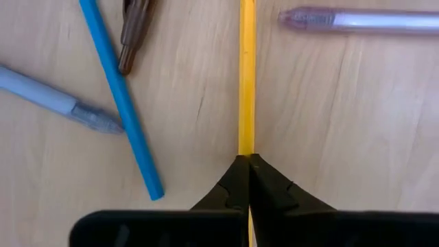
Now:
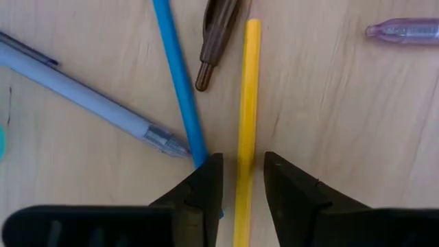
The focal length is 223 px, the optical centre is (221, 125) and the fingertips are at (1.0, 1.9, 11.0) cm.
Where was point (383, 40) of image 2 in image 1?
[293, 26]
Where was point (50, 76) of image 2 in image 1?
out of view
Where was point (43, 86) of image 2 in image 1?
out of view
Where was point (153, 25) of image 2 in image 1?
[74, 5]
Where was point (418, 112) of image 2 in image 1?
[326, 95]
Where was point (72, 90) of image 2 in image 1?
out of view
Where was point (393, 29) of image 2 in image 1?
[300, 16]
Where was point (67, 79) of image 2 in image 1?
out of view
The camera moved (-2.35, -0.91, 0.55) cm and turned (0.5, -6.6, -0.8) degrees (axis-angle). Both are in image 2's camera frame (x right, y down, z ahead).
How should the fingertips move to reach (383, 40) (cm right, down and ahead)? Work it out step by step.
Match in image 1: (293, 26)
Lens distortion: small
With the camera's turn undone = (293, 26) rotated by (-0.5, 6.6, 0.8) degrees = (324, 25)
Parallax in x = 324 − 383 = -59 px
Pixels from centre = 324 − 221 = 103 px
Depth = (focal length × move right − pixels from centre × move ahead) / parallax = (223 × (-2.35) − 103 × 0.55) / (-59) = (-524.05 − 56.65) / (-59) = -580.7 / (-59) = 9.8 cm
Right of the camera ≈ 7.3 cm
Down from the camera ≈ -3.8 cm
Offset = (right, down, depth) − fingertips = (7.3, -3.8, 9.8) − (1.0, 1.9, 11.0) = (6.3, -5.7, -1.2) cm
Between the fingers? no
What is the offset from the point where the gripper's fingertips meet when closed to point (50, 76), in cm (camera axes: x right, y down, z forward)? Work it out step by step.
Match in image 1: out of view, so can't triangulate
Estimated depth ≈ 10.5 cm
Right of the camera ≈ -8.2 cm
Down from the camera ≈ -2.4 cm
Offset = (right, down, depth) − fingertips = (-8.2, -2.4, 10.5) − (1.0, 1.9, 11.0) = (-9.2, -4.3, -0.5) cm
Between the fingers? no
